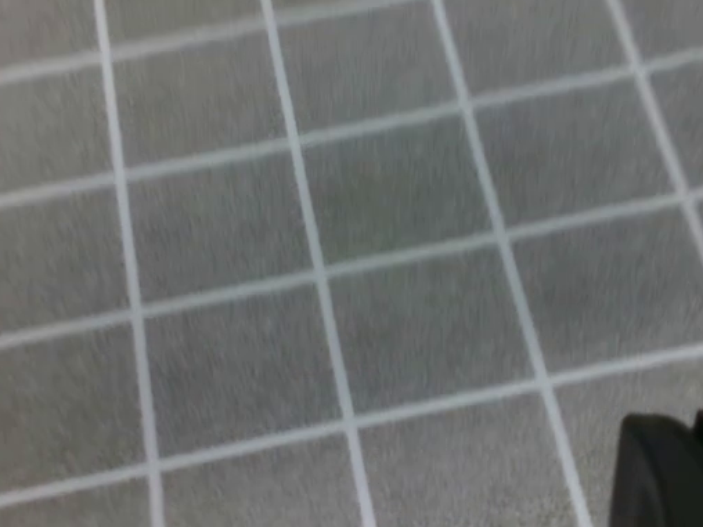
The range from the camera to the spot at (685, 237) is 297 millimeters.
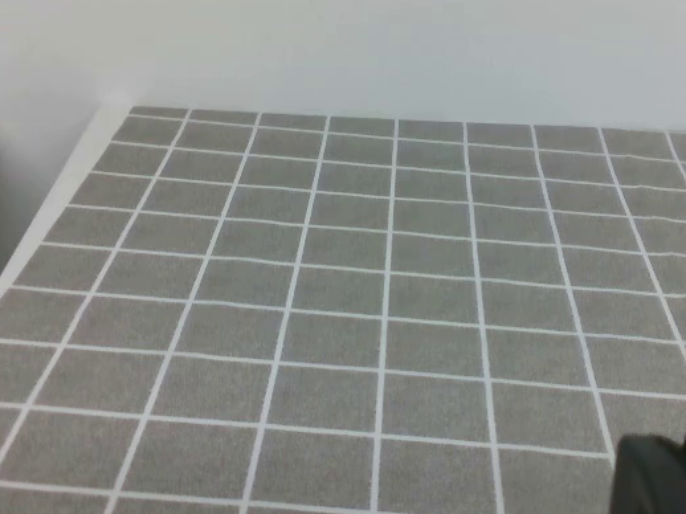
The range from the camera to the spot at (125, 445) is 353 millimeters.
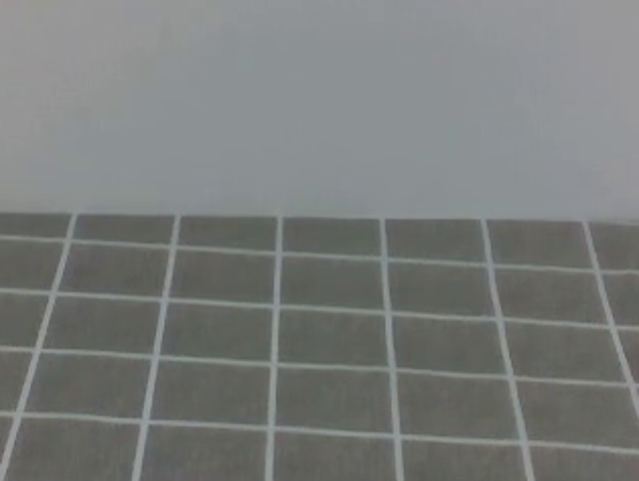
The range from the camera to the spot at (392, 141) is 612 millimeters.
